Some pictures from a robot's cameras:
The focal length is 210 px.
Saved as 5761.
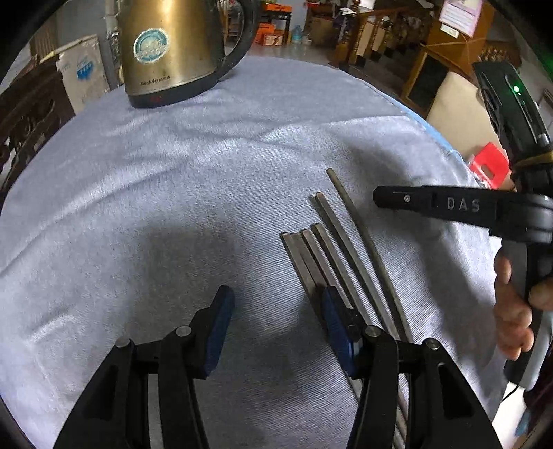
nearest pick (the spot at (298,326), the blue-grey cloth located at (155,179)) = the spot at (298,326)
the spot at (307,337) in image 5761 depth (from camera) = 120 millimeters
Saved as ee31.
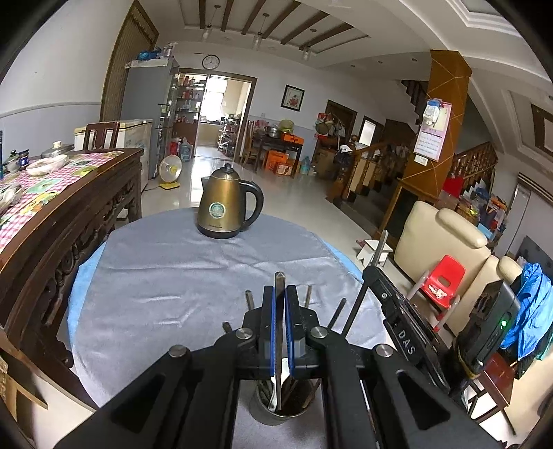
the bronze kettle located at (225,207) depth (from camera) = 645 millimeters
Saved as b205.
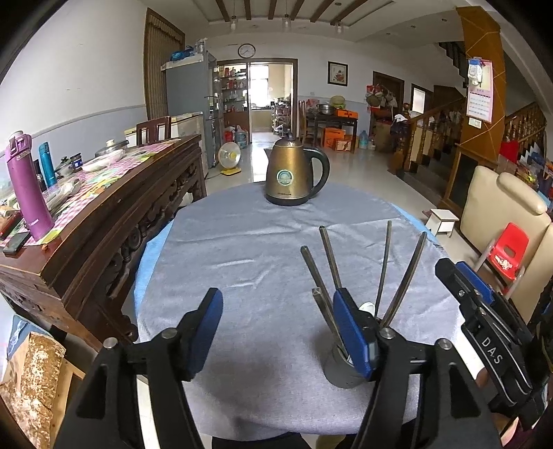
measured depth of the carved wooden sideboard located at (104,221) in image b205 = 326 millimeters
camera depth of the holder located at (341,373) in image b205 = 221 millimeters
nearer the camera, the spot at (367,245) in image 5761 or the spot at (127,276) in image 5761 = the spot at (127,276) in image 5761
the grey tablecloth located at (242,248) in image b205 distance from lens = 516 millimeters
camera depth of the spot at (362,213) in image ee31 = 2976 millimeters
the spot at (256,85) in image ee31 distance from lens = 3754 millimeters
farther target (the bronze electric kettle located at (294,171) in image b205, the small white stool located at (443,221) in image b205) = the small white stool
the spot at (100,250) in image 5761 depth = 127 millimeters
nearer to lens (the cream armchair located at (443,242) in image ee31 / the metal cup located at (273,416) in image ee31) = the metal cup
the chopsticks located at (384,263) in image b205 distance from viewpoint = 237 millimeters
